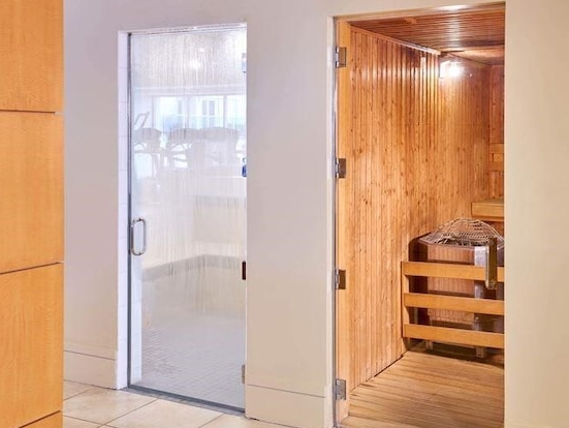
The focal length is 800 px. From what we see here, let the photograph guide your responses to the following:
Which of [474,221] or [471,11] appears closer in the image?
[471,11]

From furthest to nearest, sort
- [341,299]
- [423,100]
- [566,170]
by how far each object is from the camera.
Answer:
[423,100], [341,299], [566,170]

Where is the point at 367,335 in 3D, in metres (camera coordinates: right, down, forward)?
(0.52, 0.76, 5.00)

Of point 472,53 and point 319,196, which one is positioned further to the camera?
point 472,53

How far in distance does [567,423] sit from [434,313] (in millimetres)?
2257

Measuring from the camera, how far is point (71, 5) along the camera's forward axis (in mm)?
4829

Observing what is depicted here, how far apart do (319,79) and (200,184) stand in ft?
3.18

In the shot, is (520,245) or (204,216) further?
(204,216)

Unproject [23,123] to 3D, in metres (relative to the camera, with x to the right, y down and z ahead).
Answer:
(-0.84, -0.29, 2.57)

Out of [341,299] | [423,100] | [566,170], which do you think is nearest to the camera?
[566,170]

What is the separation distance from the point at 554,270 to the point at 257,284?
152cm

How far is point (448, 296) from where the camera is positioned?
5495 mm

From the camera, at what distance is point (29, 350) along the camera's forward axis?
8.65 ft

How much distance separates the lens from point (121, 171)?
4716 mm

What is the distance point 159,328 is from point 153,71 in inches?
59.1

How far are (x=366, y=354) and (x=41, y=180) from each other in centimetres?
285

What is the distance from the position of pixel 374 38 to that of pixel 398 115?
64 cm

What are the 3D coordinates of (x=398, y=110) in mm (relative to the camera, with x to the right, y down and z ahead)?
(762, -696, 5370)

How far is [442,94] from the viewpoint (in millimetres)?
6161

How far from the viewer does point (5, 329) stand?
8.38ft

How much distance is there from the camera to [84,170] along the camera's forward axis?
4820 mm

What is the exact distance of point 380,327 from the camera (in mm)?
5235

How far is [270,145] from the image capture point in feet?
13.7
